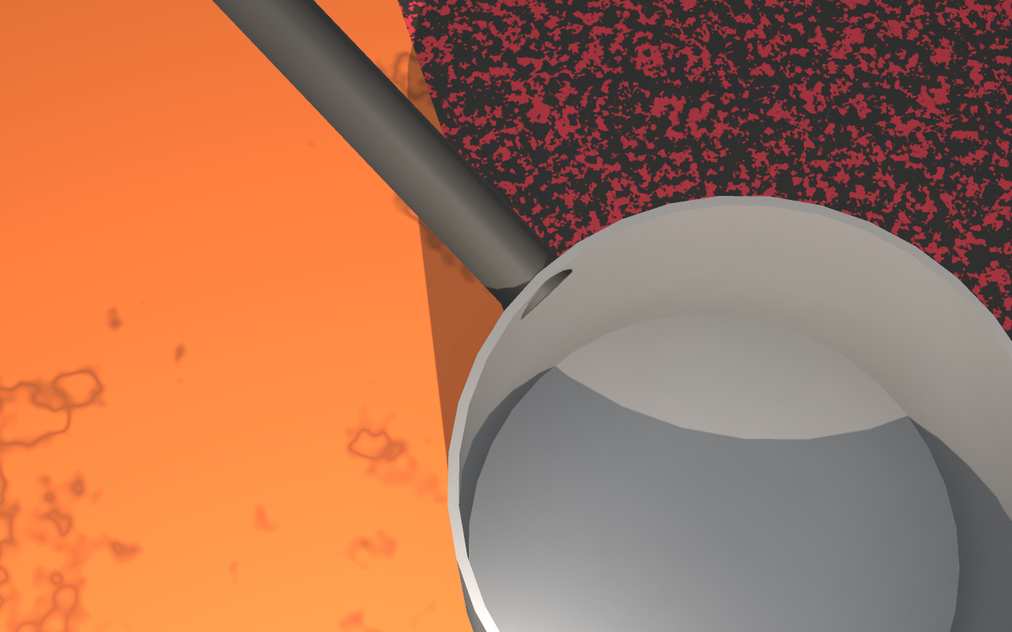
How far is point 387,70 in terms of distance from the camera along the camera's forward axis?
0.631 metres

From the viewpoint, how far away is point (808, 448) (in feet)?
1.921

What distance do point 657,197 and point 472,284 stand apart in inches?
2.82

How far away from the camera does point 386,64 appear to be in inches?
24.88

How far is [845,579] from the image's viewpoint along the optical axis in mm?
572

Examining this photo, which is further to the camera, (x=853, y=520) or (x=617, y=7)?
(x=617, y=7)

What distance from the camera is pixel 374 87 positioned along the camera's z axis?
0.510 metres

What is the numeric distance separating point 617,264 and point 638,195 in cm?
8.6

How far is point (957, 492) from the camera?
0.572 metres

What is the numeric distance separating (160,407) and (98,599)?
2.59 inches

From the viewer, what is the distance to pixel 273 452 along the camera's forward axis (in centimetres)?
58.6

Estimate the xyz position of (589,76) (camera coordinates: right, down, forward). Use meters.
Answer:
(0.030, -0.085, 0.632)

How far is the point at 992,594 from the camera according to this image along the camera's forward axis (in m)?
0.531

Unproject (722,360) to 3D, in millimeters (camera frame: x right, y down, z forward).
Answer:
(72, 15, 595)

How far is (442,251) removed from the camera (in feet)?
2.000

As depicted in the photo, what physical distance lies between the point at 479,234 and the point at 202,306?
13.6cm

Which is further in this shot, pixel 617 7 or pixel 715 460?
pixel 617 7

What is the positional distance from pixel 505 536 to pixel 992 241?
0.651 ft

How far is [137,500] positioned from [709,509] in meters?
0.186

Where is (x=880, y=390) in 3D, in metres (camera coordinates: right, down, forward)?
(0.125, 0.025, 0.592)
